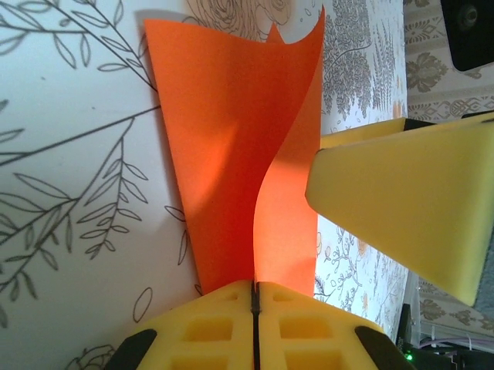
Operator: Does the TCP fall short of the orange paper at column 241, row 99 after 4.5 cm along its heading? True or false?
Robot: false
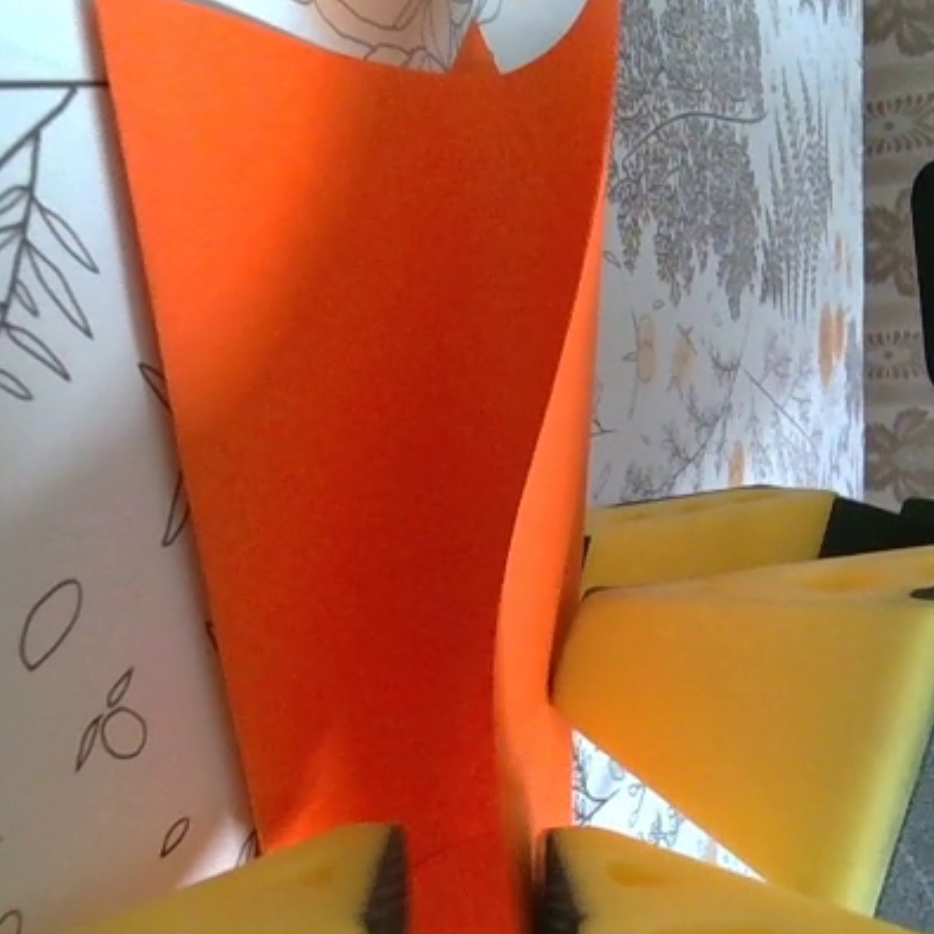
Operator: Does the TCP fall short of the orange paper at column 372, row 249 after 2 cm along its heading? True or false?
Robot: true
